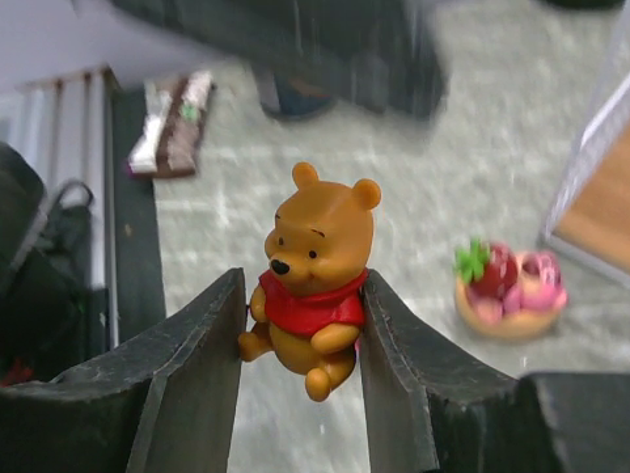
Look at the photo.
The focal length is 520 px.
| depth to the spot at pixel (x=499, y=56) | 0.472 metres. |
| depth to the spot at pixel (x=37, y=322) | 0.315 metres. |
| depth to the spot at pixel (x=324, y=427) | 0.293 metres. |
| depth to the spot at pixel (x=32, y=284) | 0.303 metres. |
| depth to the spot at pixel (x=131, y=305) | 0.359 metres. |
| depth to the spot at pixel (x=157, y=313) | 0.352 metres. |
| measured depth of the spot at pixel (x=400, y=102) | 0.095 metres. |
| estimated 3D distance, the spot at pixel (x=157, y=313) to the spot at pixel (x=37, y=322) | 0.073 metres. |
